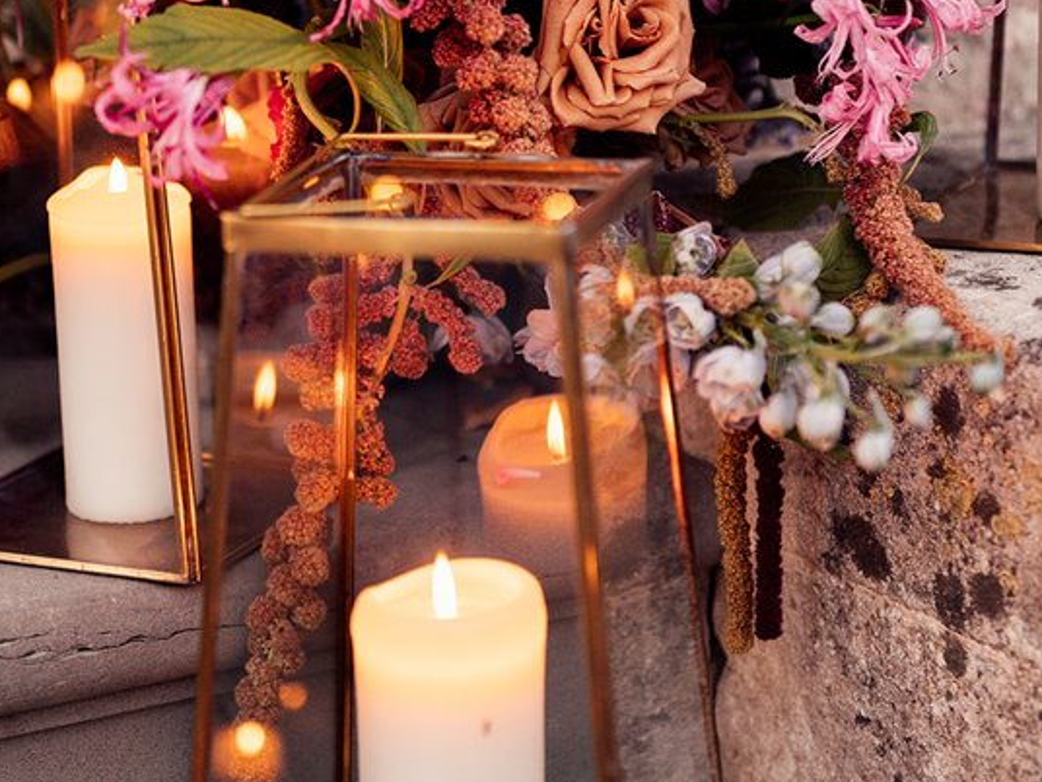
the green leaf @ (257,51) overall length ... 9.4 cm
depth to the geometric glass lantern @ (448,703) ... 80.3 cm
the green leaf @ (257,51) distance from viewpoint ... 82.6 cm
